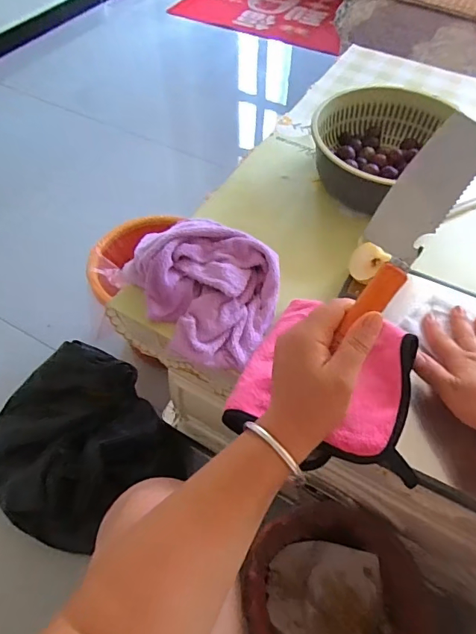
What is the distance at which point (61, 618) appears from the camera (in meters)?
0.309

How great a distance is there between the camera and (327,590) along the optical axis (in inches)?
25.10

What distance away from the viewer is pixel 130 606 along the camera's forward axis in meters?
0.310

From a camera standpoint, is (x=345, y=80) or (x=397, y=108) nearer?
(x=397, y=108)

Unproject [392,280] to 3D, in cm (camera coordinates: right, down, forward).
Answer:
(11.8, -2.8, 34.7)

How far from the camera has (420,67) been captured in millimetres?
868

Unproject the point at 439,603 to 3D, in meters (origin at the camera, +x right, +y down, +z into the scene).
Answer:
(0.304, 0.432, 0.682)

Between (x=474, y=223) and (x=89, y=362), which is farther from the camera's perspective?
(x=89, y=362)

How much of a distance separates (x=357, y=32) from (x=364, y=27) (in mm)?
21

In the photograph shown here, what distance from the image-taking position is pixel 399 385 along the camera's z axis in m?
0.433

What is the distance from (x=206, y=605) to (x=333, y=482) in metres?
0.366

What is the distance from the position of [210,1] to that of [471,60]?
1733 mm

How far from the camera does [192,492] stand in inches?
13.69

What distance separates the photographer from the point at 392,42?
4.099ft

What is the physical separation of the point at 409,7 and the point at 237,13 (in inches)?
54.14

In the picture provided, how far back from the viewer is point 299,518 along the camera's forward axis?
629 mm

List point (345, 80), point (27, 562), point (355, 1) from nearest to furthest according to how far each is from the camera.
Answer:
1. point (345, 80)
2. point (27, 562)
3. point (355, 1)

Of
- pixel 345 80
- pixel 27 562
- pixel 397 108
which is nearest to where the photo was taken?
pixel 397 108

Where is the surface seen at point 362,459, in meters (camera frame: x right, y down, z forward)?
(0.116, 0.132, 0.419)

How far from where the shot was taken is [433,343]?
471 millimetres

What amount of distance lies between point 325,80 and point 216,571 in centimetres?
84.1

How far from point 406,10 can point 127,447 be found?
1.290 m

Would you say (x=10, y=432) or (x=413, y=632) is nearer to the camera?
(x=413, y=632)
